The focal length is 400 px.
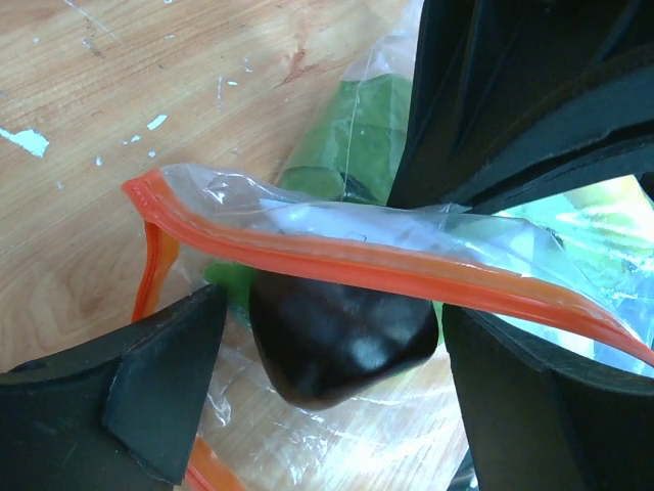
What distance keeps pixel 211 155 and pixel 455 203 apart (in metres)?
0.10

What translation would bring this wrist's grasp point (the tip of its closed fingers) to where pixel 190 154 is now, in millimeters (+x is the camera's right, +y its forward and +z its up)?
(-55, 7, 55)

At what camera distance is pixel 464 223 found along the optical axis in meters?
0.11

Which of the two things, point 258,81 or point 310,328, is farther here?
point 258,81

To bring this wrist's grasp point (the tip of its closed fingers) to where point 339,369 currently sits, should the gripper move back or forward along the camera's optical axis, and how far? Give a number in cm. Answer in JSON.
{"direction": "back", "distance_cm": 3.4}

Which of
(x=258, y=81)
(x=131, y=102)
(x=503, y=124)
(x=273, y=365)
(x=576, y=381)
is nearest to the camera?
(x=576, y=381)

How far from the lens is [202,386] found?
0.421 ft

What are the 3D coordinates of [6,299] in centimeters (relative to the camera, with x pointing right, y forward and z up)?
(-9.9, 12.0, -1.5)

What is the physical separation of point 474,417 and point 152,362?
87mm

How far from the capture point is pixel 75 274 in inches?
5.10

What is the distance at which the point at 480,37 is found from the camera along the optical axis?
9.9cm

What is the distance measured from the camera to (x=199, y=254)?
152 mm

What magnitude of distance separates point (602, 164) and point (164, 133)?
0.470ft

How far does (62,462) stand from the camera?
6.6cm

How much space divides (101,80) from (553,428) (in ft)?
0.56

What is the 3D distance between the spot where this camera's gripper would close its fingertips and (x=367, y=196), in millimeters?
42

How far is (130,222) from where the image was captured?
0.462 feet

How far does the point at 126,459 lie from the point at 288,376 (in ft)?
0.16

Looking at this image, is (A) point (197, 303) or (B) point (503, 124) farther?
(A) point (197, 303)

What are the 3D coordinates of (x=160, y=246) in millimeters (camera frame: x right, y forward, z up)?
(-59, 136, 1)

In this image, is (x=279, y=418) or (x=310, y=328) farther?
(x=279, y=418)

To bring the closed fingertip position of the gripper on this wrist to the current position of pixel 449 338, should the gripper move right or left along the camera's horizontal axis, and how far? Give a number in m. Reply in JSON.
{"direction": "right", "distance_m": 0.041}

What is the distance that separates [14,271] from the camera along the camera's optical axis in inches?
4.79

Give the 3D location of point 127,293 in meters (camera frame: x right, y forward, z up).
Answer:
(-0.071, 0.136, -0.015)

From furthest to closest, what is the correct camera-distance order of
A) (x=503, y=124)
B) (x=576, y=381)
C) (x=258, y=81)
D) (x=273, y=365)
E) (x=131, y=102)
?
(x=258, y=81) > (x=131, y=102) > (x=273, y=365) > (x=503, y=124) > (x=576, y=381)

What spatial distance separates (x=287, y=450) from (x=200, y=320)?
6.9 centimetres

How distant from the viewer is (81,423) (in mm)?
67
